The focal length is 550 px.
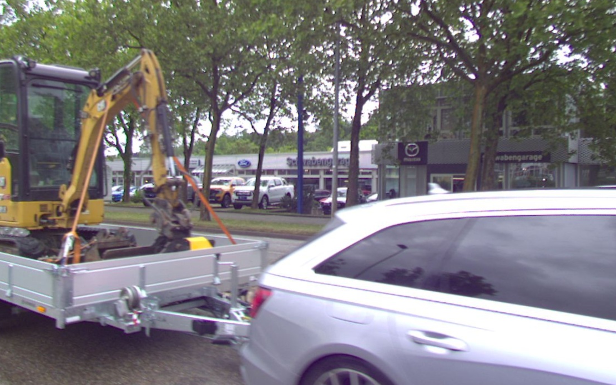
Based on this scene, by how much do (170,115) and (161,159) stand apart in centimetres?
39

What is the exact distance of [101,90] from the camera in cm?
551

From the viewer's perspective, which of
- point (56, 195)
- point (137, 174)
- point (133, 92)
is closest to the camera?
point (137, 174)

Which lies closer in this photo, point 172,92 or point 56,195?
point 172,92

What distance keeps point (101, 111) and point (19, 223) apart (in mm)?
1530

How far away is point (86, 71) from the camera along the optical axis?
6.50 m

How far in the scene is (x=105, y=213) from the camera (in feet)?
22.2

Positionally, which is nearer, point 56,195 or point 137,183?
point 137,183

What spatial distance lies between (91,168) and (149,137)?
0.56 metres

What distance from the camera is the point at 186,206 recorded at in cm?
486

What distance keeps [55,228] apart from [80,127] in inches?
44.1

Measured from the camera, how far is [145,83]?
503 centimetres

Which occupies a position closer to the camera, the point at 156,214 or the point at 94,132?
the point at 156,214

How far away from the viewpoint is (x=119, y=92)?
5211 millimetres

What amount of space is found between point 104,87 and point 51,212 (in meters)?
1.59

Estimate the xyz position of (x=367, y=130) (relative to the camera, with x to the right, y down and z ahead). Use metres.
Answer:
(2.96, -3.09, 27.99)

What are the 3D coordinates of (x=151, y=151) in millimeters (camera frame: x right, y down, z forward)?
(-1392, -356, 4895)

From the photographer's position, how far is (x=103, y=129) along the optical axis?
18.8ft

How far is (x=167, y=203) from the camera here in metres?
4.77

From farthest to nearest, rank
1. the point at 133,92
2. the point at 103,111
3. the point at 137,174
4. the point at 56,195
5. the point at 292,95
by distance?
1. the point at 292,95
2. the point at 56,195
3. the point at 103,111
4. the point at 133,92
5. the point at 137,174

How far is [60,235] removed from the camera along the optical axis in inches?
241

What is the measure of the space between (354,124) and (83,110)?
64.8ft

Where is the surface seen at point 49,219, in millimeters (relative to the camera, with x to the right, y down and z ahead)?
(-2868, 290, 6136)
